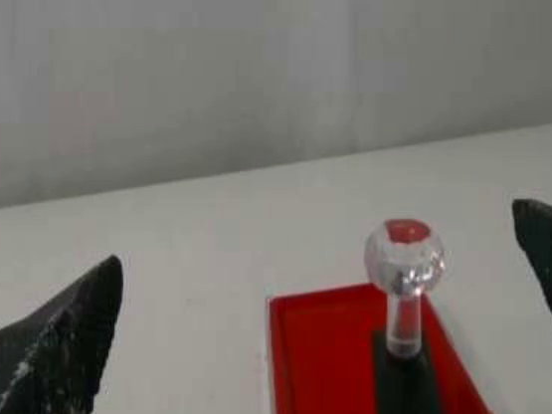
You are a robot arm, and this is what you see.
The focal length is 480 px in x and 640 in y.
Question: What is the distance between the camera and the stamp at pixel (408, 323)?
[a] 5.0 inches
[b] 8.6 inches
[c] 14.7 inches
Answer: [b]

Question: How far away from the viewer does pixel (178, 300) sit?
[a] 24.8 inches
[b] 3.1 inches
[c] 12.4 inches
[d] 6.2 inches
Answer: [c]

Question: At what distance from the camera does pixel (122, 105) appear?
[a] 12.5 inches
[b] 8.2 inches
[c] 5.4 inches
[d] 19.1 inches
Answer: [d]

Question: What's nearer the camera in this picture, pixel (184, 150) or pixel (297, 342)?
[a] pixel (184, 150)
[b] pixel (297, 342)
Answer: [b]

